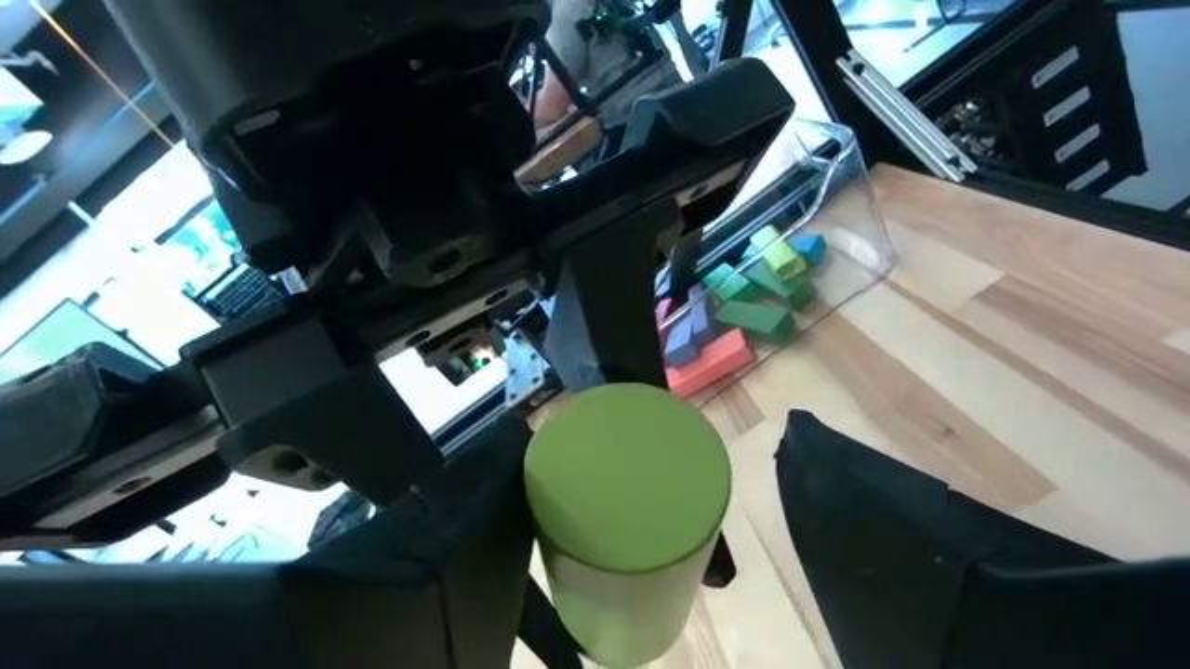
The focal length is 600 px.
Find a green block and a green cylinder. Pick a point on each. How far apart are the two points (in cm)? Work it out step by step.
Green block: at (763, 318), depth ≈ 47.4 cm
Green cylinder: at (625, 458), depth ≈ 8.6 cm
Gap in the image plane ≈ 12.9 cm
Depth gap = 47.4 − 8.6 = 38.8 cm
Straight-line distance = √(gap in the image plane² + depth gap²) = √(12.9² + 38.8²) = 40.9 cm
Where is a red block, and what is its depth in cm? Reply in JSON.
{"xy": [729, 355], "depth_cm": 46.8}
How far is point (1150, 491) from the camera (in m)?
0.247
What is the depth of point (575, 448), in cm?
8.8
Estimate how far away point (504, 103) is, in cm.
12.3
